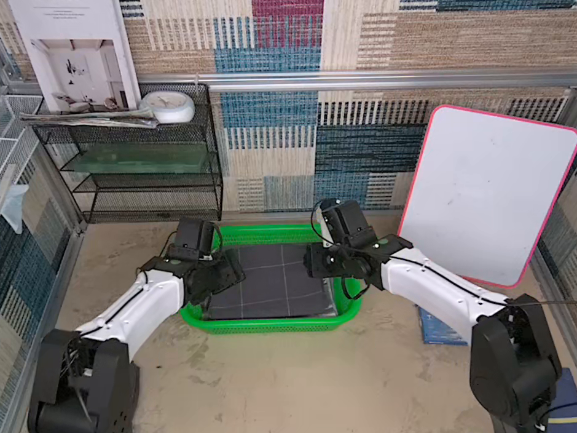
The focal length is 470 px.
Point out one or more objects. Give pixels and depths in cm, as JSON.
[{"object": "black wire shelf", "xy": [168, 172], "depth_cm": 94.8}, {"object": "white round bowl", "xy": [168, 107], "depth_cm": 90.8}, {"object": "Inedia magazine", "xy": [85, 64], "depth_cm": 84.6}]
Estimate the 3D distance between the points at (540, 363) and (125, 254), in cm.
93.0
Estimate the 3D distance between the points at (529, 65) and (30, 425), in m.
1.073
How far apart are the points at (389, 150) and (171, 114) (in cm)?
52.6
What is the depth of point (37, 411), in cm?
49.7
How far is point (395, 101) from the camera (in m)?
1.028
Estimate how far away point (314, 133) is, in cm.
109.1
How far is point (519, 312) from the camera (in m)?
0.547
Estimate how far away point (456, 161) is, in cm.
96.1
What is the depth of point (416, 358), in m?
0.965
